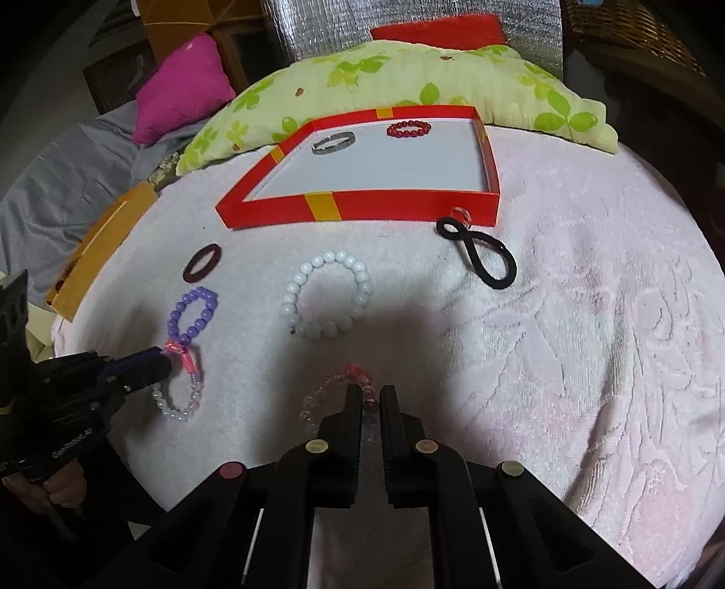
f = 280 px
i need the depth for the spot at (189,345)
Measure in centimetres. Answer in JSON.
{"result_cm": 19}
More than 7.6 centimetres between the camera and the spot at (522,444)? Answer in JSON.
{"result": true}
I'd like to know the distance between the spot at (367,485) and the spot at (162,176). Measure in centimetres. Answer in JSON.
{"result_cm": 78}
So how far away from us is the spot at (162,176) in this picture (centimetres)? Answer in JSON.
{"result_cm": 50}
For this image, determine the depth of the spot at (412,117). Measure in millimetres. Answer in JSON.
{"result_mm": 338}
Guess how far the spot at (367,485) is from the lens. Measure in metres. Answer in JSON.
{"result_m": 0.12}
